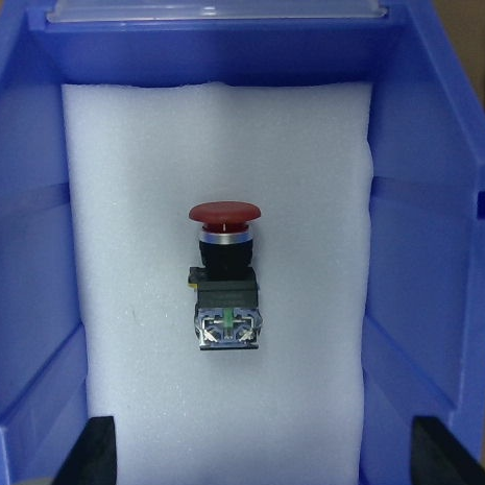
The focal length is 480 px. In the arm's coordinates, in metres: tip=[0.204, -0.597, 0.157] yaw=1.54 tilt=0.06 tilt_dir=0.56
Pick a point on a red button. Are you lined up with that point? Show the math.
Red button: pixel (221, 216)
Where the gripper would land: (248, 328)
Offset right in the picture ~ -0.014 m
Offset up in the picture ~ 0.062 m
Picture right, in the arm's axes = (cos(yaw), sin(yaw)) = (cos(1.54), sin(1.54)) = (0.031, 1.000)
Picture up, in the arm's axes = (-sin(yaw), cos(yaw)) = (-1.000, 0.031)
Move = offset right * picture right + offset up * picture up = -0.014 * (0.031, 1.000) + 0.062 * (-1.000, 0.031) = (-0.062, -0.012) m
New position = tip + move = (0.204, -0.597) + (-0.062, -0.012) = (0.142, -0.609) m
Distance to move = sqrt((-0.062)**2 + (-0.012)**2) = 0.063 m
Lined up (within 0.02 m)? 0.063 >= 0.02, so no
